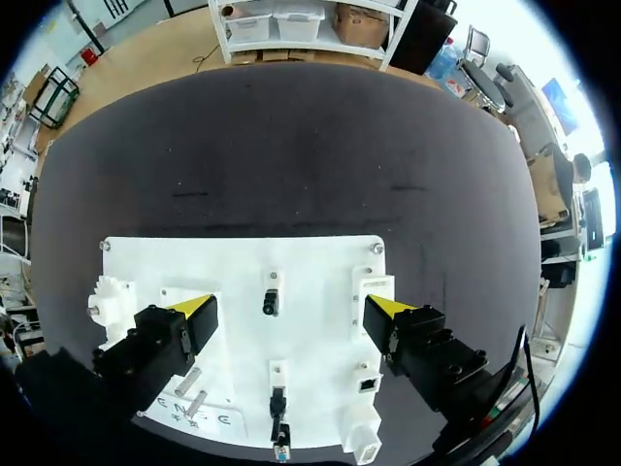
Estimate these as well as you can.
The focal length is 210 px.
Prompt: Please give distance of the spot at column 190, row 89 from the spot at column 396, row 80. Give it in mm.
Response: 275 millimeters

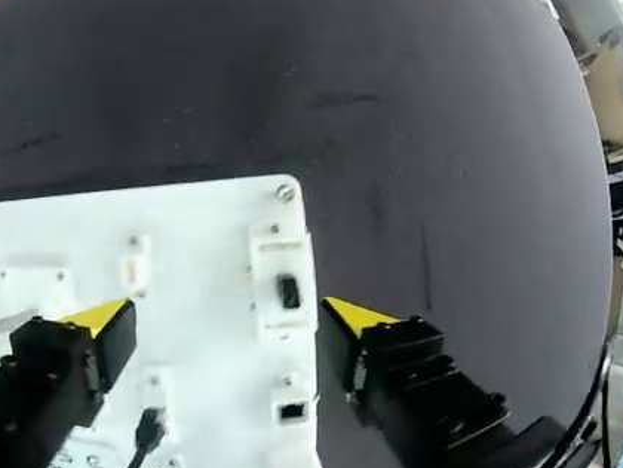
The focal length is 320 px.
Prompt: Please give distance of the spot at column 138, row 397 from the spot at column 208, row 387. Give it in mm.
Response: 46 millimeters

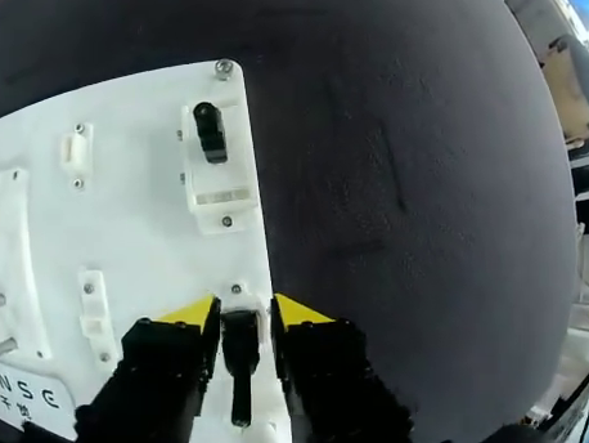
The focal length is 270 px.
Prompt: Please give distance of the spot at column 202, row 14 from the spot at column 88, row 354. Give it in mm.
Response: 225 millimeters

